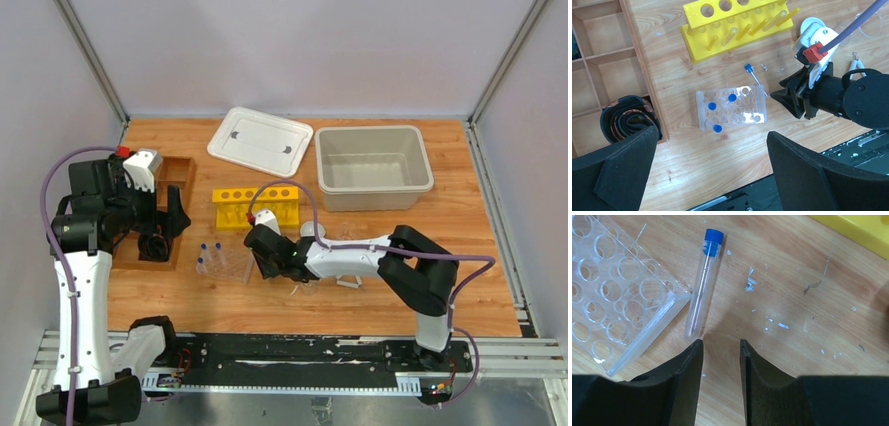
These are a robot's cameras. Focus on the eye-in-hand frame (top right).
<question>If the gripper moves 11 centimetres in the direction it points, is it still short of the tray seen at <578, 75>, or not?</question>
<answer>yes</answer>
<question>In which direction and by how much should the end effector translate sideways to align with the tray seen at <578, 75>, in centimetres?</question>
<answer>left by 24.9 centimetres</answer>
